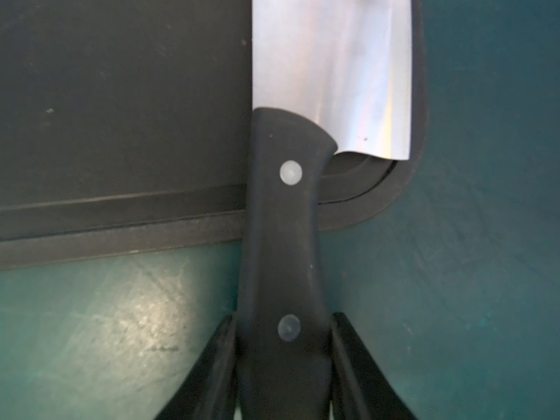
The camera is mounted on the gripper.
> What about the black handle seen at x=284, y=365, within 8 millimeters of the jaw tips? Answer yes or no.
No
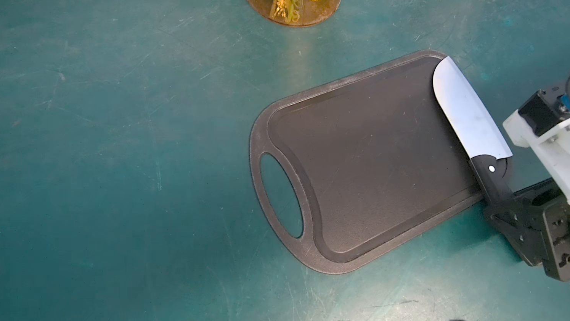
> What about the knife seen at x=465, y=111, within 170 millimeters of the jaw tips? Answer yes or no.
No
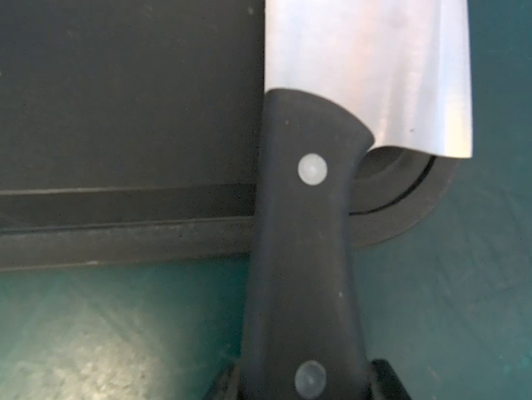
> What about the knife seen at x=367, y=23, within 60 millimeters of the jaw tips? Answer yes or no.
No
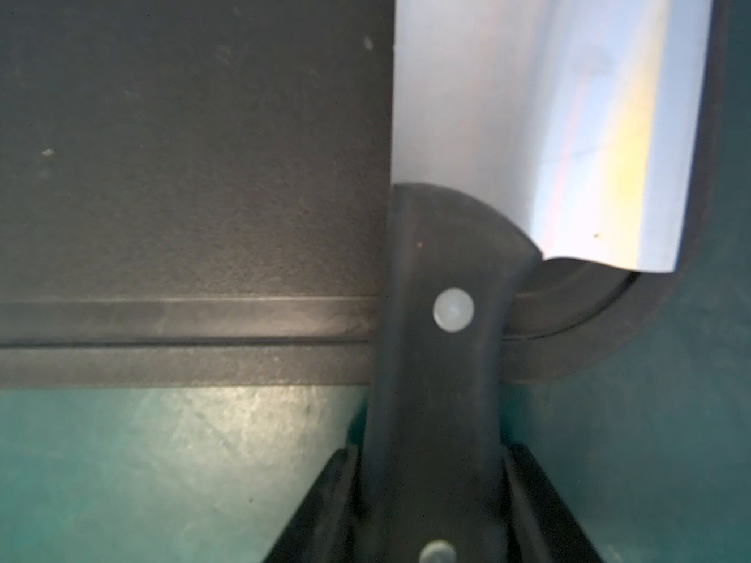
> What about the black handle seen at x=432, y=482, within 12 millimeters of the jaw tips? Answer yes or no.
No
